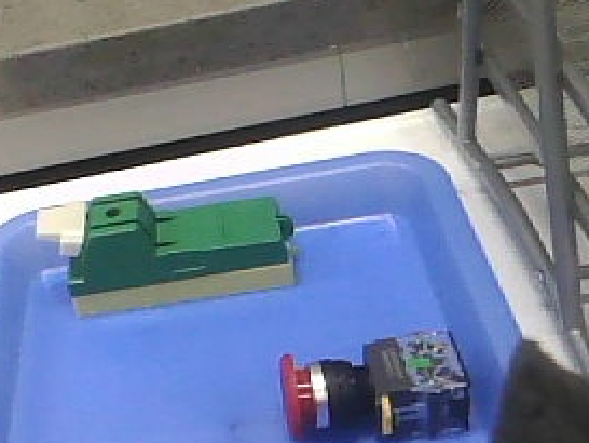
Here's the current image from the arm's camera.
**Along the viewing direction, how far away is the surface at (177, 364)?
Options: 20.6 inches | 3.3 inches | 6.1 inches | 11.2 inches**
20.6 inches

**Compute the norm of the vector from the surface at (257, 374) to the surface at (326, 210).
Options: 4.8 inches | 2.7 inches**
4.8 inches

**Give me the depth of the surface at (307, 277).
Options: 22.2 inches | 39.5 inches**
22.2 inches

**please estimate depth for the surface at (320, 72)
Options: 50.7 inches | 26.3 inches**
26.3 inches

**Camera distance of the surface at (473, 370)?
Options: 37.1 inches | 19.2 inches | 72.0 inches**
19.2 inches

